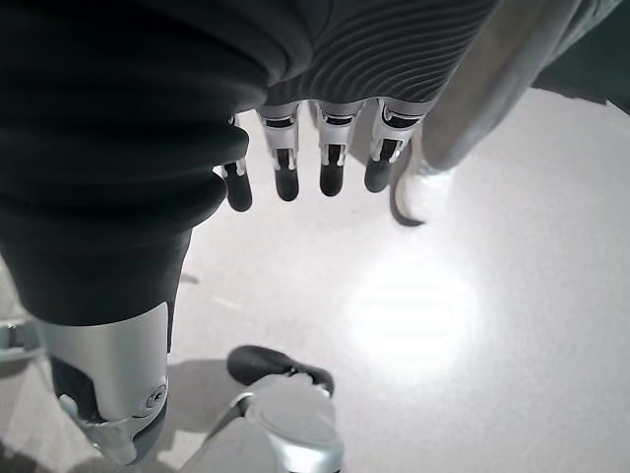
Relative to the camera, the point at (272, 227) sits at a depth of 0.638 m.
Relative to the camera, the point at (323, 91) sits at a depth of 0.086 m.
Relative to the camera, the point at (412, 181) sits at a depth of 0.597 m.
Relative to the camera, the point at (380, 280) sits at a depth of 0.615 m.
Relative to the camera, the point at (188, 447) sits at a depth of 0.550 m.
